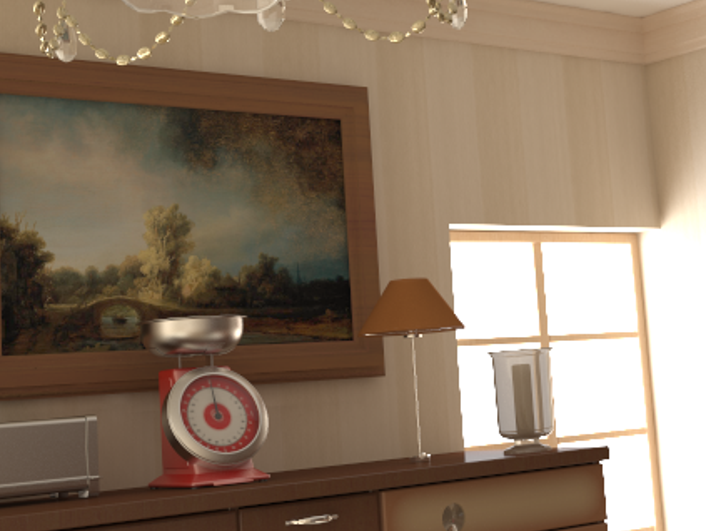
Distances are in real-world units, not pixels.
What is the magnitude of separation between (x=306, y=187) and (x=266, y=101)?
0.22 meters

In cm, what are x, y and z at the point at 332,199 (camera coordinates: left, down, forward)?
(4, -15, 346)

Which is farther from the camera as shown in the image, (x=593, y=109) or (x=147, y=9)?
(x=593, y=109)

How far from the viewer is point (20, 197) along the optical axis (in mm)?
3032

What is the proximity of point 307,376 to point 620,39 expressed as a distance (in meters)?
1.42

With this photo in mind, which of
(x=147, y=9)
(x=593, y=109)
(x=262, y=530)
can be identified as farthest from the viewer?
(x=593, y=109)

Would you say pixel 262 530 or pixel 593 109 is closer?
pixel 262 530

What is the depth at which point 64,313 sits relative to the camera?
306 centimetres

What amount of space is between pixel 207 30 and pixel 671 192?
1455 mm

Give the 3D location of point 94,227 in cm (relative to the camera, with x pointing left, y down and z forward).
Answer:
(52, -8, 311)

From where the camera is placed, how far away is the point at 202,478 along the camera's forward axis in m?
2.84

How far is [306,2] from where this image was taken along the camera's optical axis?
3479 mm

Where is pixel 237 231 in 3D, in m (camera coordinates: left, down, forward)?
(0.25, -0.08, 3.30)

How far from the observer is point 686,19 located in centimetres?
399

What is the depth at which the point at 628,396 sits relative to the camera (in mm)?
4223

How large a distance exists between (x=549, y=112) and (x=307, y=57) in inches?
30.2

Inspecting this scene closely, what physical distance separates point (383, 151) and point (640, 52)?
0.97 meters

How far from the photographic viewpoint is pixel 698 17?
3965 mm

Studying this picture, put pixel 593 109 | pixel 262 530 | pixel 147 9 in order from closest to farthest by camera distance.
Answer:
pixel 147 9
pixel 262 530
pixel 593 109

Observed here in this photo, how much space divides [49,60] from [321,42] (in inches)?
27.6

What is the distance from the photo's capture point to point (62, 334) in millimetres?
3051

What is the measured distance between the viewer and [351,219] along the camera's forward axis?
11.4 feet
